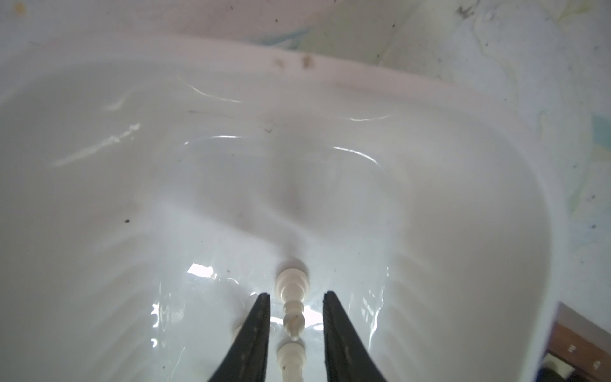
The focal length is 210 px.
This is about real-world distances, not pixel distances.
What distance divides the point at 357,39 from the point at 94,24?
4.92 inches

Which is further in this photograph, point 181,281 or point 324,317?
point 181,281

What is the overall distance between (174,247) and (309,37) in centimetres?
12.3

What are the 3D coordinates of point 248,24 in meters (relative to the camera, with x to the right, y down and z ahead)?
(-0.024, -0.072, 0.103)

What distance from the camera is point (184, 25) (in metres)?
0.10

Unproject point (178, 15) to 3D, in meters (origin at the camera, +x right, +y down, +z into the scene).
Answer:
(-0.056, -0.073, 0.100)

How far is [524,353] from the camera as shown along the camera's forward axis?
0.07 meters

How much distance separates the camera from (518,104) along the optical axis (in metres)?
0.12

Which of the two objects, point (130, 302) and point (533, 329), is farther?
point (130, 302)

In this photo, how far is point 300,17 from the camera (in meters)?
0.10

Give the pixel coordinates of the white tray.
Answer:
(430, 198)

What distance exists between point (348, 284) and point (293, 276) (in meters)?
0.03

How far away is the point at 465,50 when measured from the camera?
11.4 centimetres

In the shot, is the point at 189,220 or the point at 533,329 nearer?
the point at 533,329

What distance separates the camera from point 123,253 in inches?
4.02

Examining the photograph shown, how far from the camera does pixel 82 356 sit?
0.09 m

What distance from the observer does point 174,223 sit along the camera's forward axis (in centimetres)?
11.2

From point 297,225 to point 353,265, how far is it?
4.0cm
